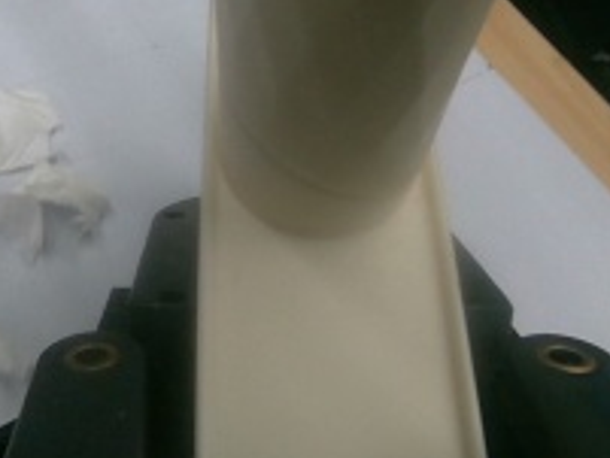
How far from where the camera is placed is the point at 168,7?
236 mm

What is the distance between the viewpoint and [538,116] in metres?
0.306

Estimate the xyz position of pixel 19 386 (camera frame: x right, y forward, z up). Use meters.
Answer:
(-0.066, 0.146, -0.037)

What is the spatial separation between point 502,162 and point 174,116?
13.8cm

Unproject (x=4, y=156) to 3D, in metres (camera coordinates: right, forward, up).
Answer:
(-0.083, 0.175, 0.020)

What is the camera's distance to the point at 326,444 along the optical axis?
7.1 cm

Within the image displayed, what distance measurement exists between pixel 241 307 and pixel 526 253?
0.195m

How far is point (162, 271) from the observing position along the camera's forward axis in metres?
0.088

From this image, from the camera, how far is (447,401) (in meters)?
0.074

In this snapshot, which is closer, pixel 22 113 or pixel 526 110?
pixel 22 113

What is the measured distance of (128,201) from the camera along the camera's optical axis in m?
0.186

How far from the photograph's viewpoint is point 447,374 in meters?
0.076

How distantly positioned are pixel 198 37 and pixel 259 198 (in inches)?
6.52

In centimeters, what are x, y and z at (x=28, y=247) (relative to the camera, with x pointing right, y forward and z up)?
(-7.2, 16.5, -0.5)

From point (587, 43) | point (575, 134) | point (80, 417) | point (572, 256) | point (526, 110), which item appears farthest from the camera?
point (587, 43)

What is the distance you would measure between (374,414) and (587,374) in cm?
2.3

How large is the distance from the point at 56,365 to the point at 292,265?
0.031 m

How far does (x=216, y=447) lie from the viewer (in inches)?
2.72

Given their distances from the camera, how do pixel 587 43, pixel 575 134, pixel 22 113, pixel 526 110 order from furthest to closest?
pixel 587 43 > pixel 575 134 > pixel 526 110 > pixel 22 113

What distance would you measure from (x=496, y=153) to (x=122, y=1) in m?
0.157

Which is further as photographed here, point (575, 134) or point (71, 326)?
point (575, 134)

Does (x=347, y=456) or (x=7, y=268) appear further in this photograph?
(x=7, y=268)

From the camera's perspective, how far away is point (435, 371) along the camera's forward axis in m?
0.077
